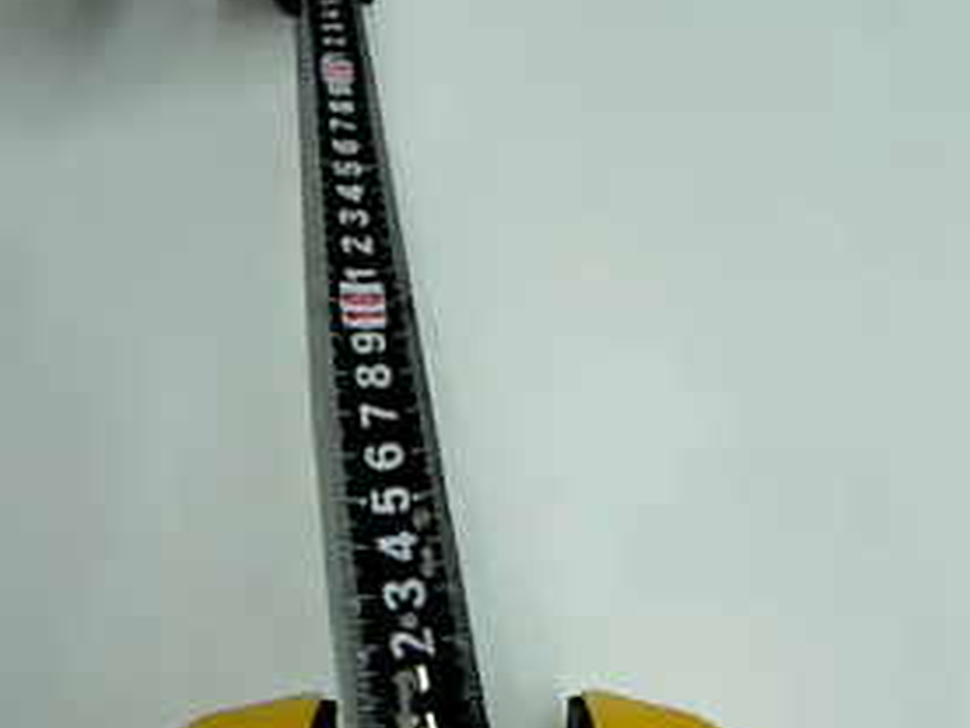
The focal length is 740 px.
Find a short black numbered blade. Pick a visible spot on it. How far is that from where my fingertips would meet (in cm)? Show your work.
Where the fingertips would meet: pixel (473, 666), depth ~ 12.5 cm
Short black numbered blade: pixel (397, 586), depth ~ 14.0 cm
Forward = object depth - fingertip depth = 14.0 - 12.5 = 1.5 cm
Right of the fingertips ~ -1.5 cm
Down from the fingertips ~ -1.1 cm
Distance = sqrt(forward**2 + right**2 + down**2) = sqrt(1.5**2 + (-1.5)**2 + (-1.1)**2) = 2.4 cm
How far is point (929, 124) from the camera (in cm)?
23.5
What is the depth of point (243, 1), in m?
0.288
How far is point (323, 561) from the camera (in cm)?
15.2
